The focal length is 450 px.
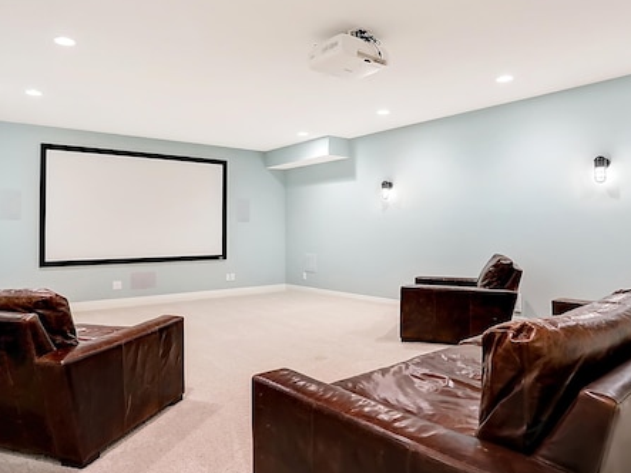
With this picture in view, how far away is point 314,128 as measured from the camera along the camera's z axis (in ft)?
21.3

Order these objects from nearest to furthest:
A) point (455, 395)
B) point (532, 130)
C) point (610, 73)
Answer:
1. point (455, 395)
2. point (610, 73)
3. point (532, 130)

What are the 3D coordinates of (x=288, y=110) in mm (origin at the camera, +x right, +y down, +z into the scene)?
(-336, -1551, 5478)

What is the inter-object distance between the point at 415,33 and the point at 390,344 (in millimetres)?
2835

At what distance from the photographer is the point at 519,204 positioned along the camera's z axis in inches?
206

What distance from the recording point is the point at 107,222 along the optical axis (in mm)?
6596

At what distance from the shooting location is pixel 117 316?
5.87 metres

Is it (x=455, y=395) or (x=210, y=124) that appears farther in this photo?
(x=210, y=124)

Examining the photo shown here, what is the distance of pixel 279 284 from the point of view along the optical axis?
8506mm

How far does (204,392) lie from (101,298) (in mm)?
4160

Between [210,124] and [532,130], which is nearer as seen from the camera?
[532,130]

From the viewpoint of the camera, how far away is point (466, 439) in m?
1.20

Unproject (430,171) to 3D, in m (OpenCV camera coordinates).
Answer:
(1.58, -0.89, 6.14)

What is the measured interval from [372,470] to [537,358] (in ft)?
1.86

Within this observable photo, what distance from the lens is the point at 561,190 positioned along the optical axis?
16.0 feet

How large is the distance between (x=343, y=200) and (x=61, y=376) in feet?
18.9

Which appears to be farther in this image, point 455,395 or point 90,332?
point 90,332

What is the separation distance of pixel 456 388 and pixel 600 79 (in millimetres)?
3964

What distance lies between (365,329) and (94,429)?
132 inches

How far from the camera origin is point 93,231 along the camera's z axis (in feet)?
21.2

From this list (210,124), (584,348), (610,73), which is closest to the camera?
(584,348)

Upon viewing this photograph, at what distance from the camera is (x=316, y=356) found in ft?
13.0

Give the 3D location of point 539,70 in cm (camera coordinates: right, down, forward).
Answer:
(208, -155, 421)
